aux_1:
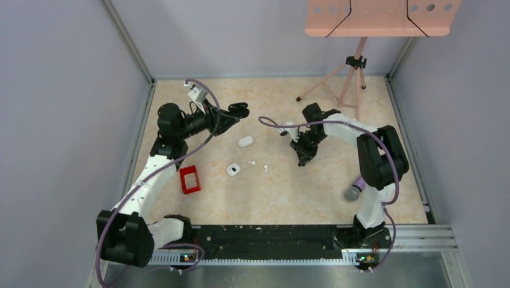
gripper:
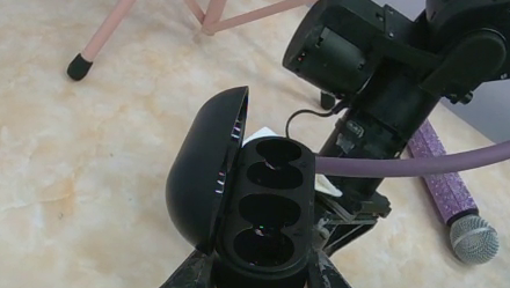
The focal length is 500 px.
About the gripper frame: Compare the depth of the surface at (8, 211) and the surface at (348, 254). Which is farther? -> surface at (348, 254)
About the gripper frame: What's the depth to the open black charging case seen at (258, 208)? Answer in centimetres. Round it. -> 13
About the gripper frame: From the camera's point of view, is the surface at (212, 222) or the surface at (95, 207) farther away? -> surface at (95, 207)
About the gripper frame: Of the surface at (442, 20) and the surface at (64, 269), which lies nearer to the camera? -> surface at (442, 20)
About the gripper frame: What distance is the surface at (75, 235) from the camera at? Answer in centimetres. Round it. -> 43
